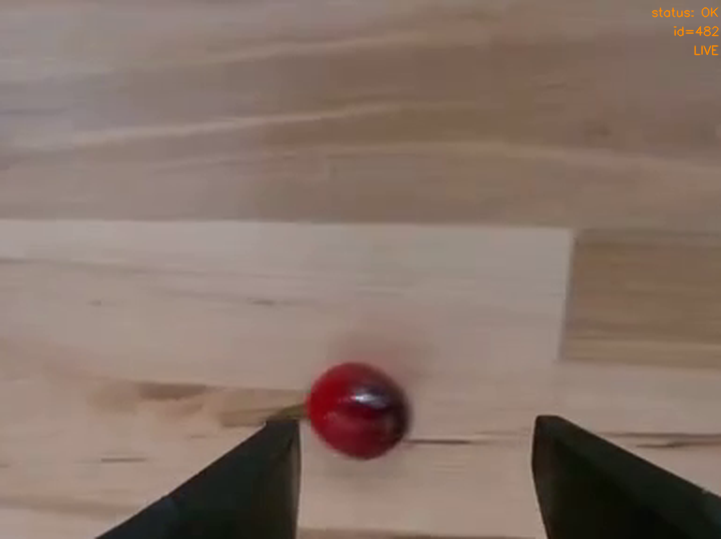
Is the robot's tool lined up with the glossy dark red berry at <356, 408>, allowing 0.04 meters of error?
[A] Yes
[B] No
[A]
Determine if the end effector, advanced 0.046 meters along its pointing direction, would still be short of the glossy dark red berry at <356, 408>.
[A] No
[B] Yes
[A]
